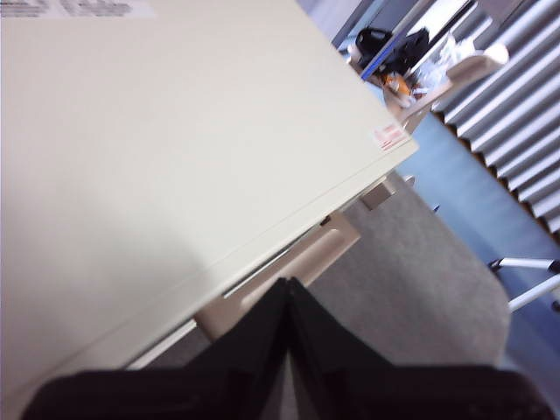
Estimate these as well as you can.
What distance is the handle at (297,267) from the camera at? Measure in meters.

approximately 0.234 m

What's the difference between how far the spot at pixel (128,106) is and how far the spot at pixel (202,290) is from the camera? Measure in meters.

approximately 0.036 m

Which is nearer to the camera, would you say: the spot at pixel (423,330) or the spot at pixel (460,204)?

the spot at pixel (423,330)

The spot at pixel (220,312) vs the spot at pixel (1,306): is the first one farther from the camera?

yes

Find the depth of the spot at pixel (125,92). Measure in meters.

approximately 0.222 m

Between the spot at pixel (220,312) and the handle at (297,267), what's the distance? Measure in meters.

approximately 0.058 m

